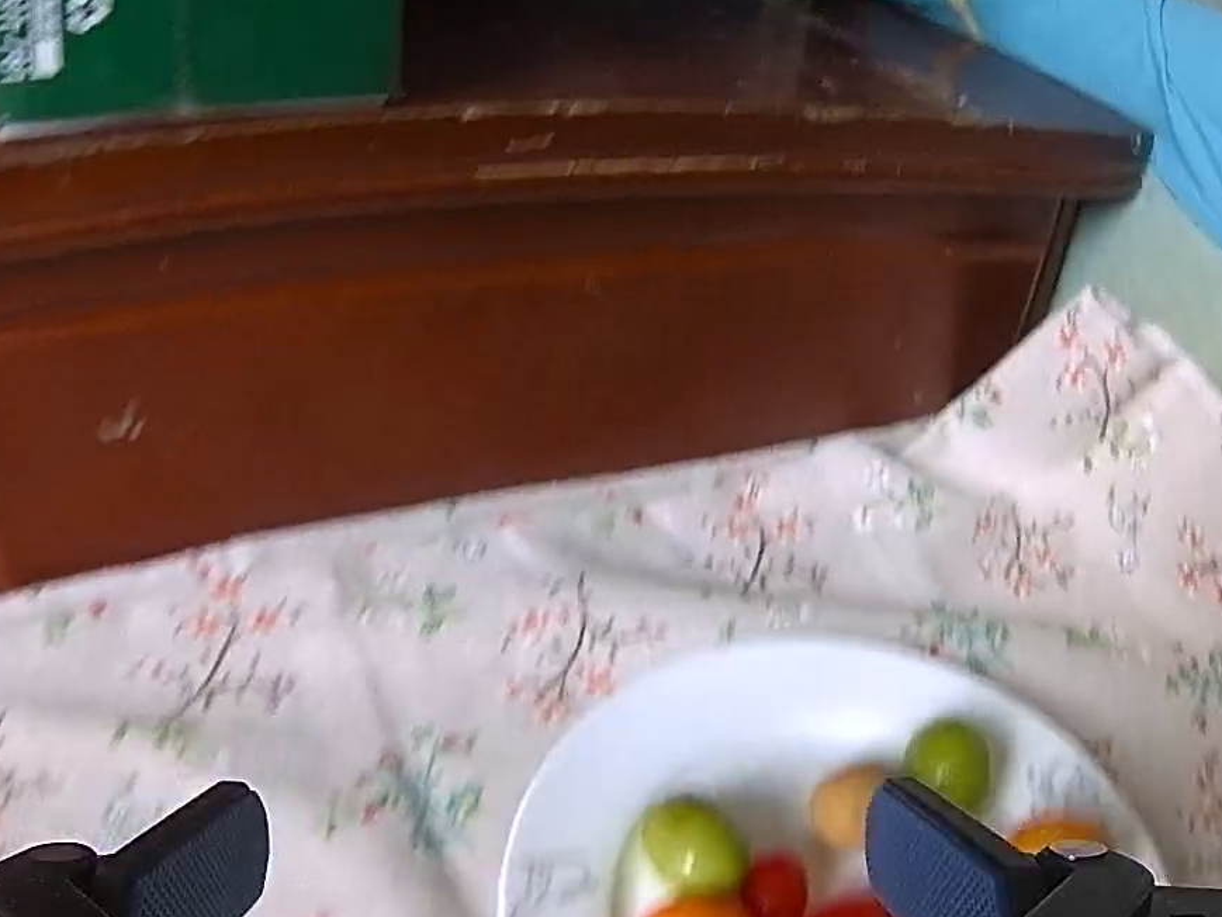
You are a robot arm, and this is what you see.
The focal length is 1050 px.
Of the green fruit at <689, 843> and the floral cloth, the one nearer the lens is the green fruit.
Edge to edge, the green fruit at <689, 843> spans 0.9 inches.
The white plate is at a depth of 12.8 inches.
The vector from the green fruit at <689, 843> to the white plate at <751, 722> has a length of 2.6 inches.
